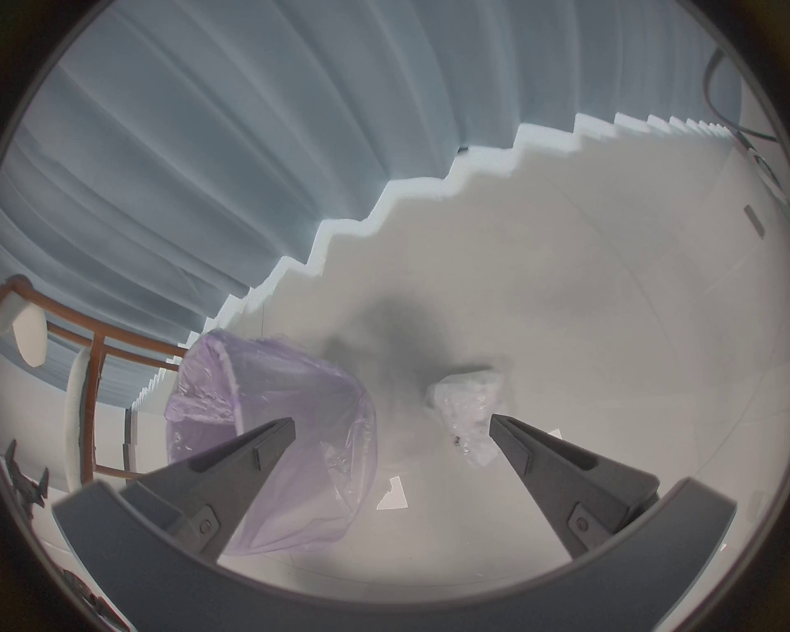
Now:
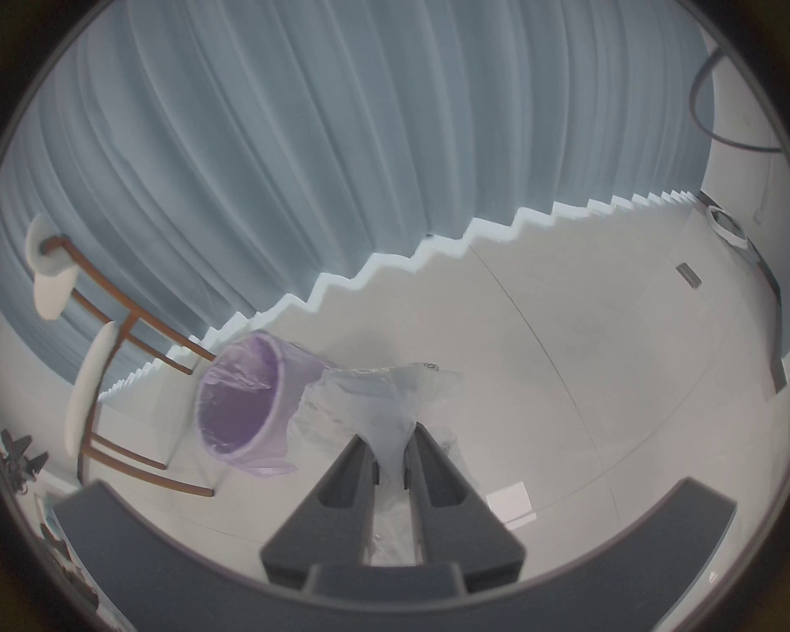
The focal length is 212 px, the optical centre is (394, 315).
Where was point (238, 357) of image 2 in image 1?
[199, 376]
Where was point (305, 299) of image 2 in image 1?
[304, 260]
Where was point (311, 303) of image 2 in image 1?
[312, 264]
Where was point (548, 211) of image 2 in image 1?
[611, 120]
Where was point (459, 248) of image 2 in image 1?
[508, 161]
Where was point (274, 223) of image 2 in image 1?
[238, 163]
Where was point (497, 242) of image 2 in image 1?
[555, 155]
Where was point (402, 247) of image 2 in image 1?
[429, 167]
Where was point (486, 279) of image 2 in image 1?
[559, 204]
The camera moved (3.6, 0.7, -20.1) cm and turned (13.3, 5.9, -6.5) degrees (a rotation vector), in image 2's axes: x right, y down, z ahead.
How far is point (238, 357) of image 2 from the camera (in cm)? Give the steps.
Same point in image 1: (199, 376)
Lens distortion: too large to triangulate
Estimated depth ≈ 35.7 cm
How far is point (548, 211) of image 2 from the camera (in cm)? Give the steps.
Same point in image 1: (611, 120)
Lens distortion: too large to triangulate
Estimated depth ≈ 66.5 cm
